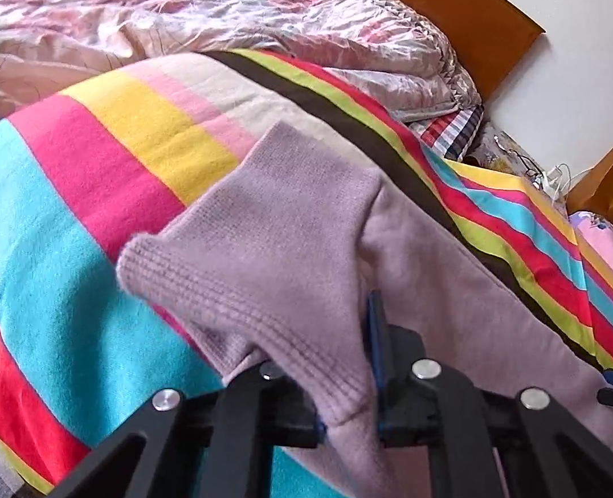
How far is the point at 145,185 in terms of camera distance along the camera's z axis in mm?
156

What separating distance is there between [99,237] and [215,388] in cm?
8.0

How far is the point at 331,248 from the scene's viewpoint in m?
0.14

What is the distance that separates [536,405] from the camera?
6.2cm

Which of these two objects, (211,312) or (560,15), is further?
(560,15)

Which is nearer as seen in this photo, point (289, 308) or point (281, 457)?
point (289, 308)

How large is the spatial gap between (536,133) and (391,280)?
1.61m

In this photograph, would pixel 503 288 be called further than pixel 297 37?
No

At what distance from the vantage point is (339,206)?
6.38 inches

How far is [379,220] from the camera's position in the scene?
6.88 inches

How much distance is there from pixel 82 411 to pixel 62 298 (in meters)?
0.04

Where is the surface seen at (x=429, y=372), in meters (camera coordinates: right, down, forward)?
(0.029, 0.031, 0.079)

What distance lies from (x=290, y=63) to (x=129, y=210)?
0.26 m

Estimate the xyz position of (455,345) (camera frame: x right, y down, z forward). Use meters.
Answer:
(0.078, 0.054, 0.173)

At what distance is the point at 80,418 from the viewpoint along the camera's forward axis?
0.10 m

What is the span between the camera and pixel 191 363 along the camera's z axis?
13.0cm

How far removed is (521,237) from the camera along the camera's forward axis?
34.4 cm

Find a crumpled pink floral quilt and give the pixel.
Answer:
(154, 8)
